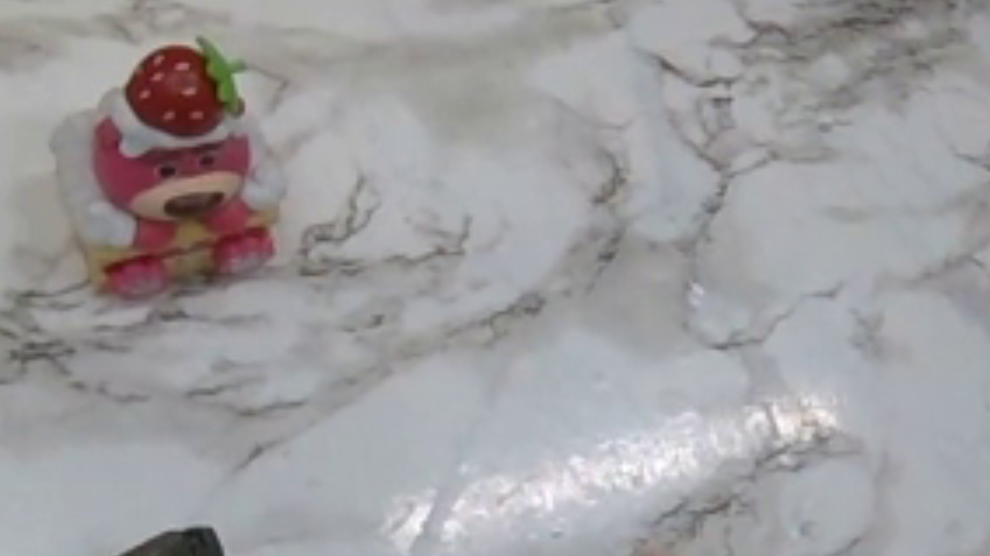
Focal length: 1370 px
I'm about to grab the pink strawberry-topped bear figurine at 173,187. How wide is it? 1.9 inches
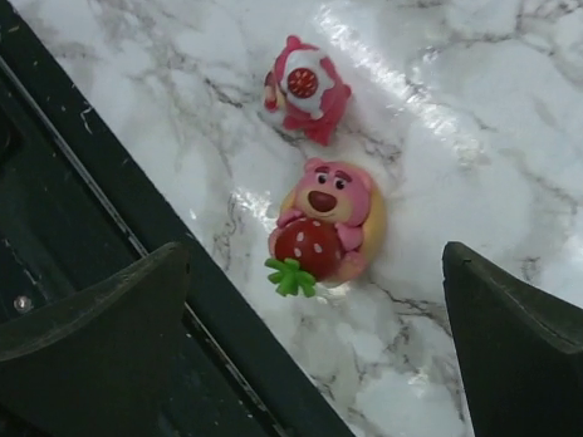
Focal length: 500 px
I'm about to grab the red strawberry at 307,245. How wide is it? 1.2 inches
